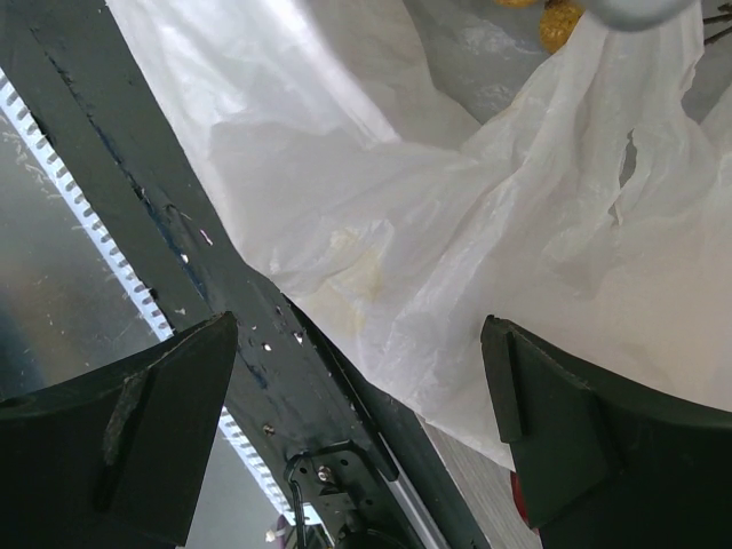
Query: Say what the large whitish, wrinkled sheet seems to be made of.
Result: Thin, translucent plastic
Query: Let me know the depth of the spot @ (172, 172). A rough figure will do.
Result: 0.29m
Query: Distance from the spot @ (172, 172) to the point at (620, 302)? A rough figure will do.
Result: 0.27m
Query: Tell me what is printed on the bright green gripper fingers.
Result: The gripper fingers are black, with no visible print.
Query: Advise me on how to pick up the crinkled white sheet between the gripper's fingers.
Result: Pinch a loose fold and lift slowly, since the thin material already has a hole and could tear further.
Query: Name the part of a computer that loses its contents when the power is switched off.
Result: RAM
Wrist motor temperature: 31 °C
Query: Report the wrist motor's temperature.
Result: The wrist motor is at 31 °C.
